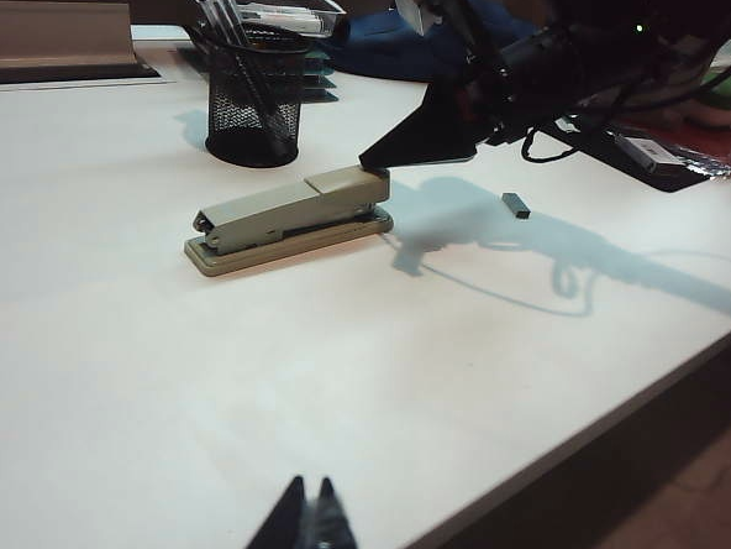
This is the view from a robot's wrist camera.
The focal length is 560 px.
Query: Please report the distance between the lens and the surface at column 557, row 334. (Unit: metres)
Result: 0.37 metres
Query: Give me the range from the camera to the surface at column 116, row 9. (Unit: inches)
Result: 25 inches
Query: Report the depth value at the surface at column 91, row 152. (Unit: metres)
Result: 0.46 metres
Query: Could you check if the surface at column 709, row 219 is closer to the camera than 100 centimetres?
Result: yes
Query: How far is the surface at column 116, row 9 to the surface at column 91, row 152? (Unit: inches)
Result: 11 inches
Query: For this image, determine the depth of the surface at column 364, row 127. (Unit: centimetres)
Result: 61 centimetres
